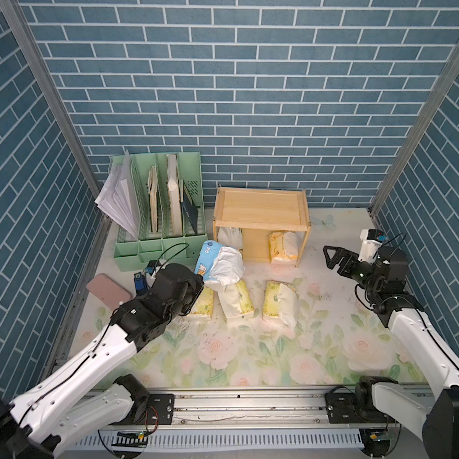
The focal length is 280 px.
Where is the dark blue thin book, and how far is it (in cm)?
(191, 211), 104.4 cm
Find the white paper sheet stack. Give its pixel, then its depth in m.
(119, 197), 0.903 m
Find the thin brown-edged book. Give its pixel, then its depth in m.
(153, 178), 1.031 m
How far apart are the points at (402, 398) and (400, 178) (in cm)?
83.9
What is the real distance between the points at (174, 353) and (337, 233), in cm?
78.1
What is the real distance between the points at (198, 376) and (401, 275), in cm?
59.9
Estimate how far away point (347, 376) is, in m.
0.815
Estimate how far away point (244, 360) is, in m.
0.839
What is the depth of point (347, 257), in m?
0.739
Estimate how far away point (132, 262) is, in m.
1.001
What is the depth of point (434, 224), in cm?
91.5
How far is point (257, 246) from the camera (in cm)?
104.9
